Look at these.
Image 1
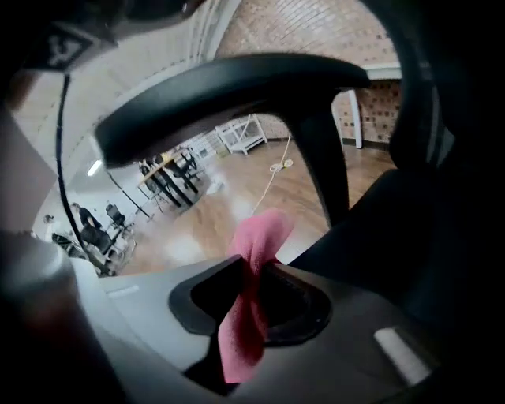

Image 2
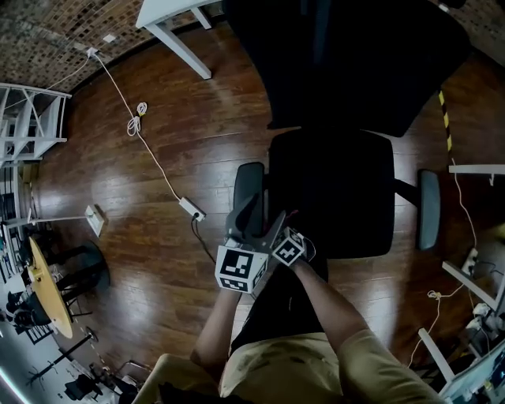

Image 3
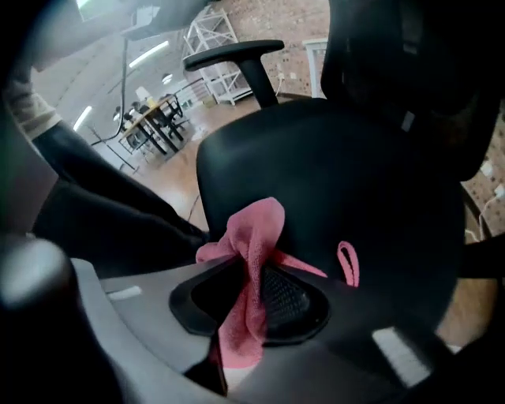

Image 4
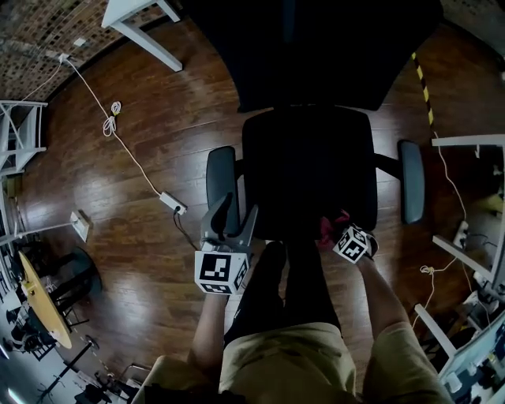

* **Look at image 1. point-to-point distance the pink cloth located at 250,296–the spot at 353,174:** 1.10 meters
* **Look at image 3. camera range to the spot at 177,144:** 1.75 meters
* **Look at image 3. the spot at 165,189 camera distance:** 1.19 meters
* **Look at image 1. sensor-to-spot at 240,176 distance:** 1.69 meters
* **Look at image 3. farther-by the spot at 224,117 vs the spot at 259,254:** 1.67 meters
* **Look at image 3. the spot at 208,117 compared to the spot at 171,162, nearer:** the spot at 171,162
